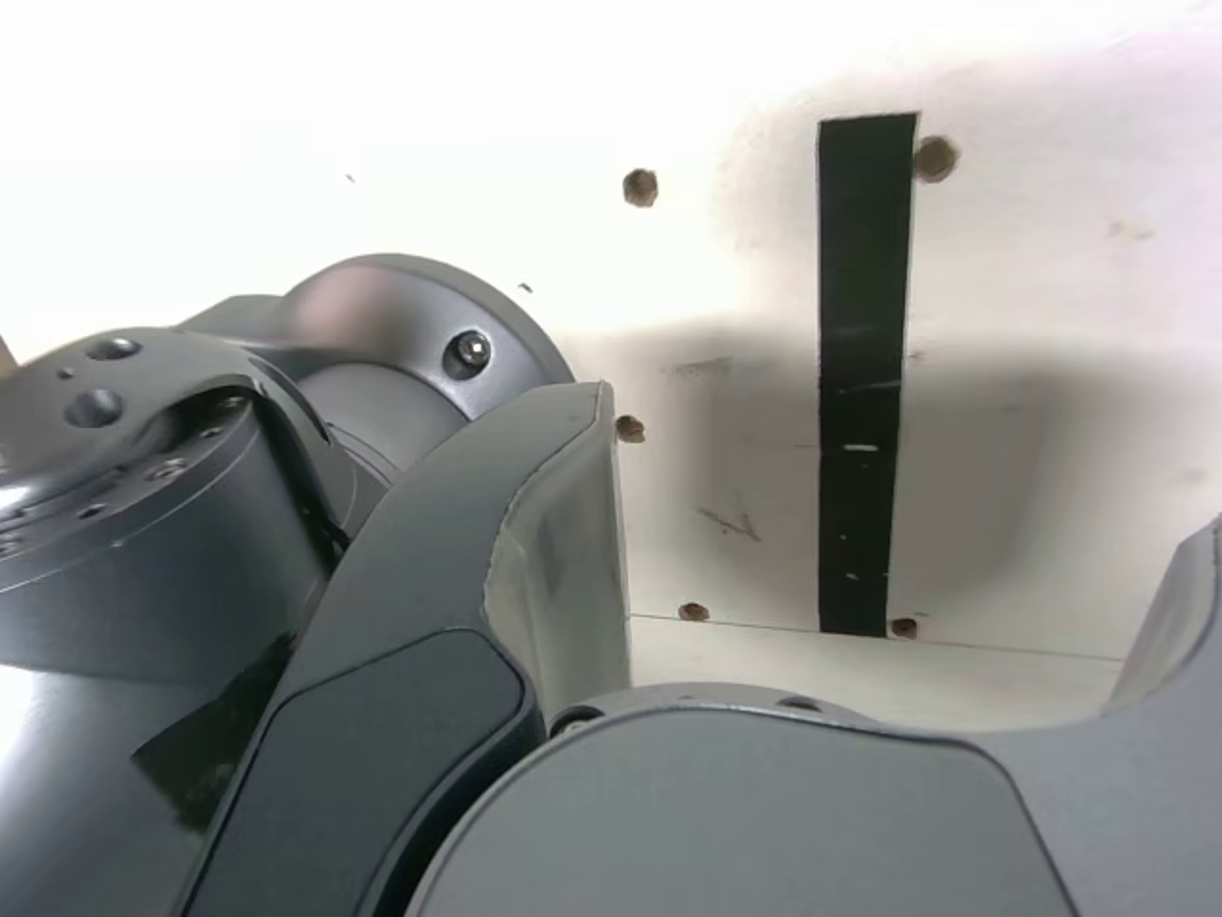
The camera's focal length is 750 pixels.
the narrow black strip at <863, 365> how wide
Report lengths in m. 0.020 metres
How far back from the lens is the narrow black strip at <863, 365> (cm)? 18.5 centimetres
